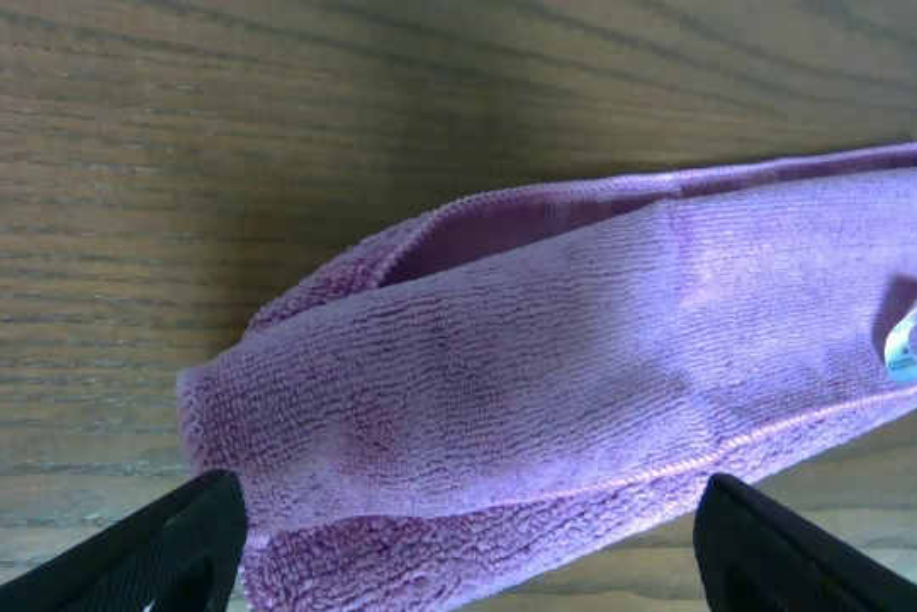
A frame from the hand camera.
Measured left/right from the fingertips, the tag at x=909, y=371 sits 169 mm to the right.
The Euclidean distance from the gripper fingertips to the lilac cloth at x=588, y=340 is 63 mm.
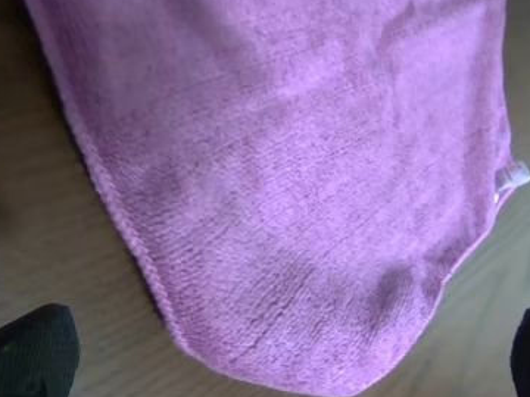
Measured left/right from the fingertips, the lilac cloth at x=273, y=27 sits 6 mm to the left.
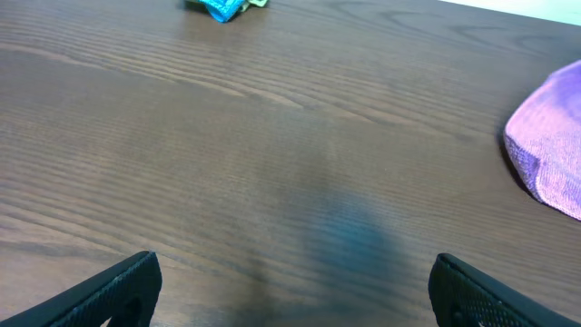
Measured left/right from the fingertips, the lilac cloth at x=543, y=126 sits 276 mm to the right.
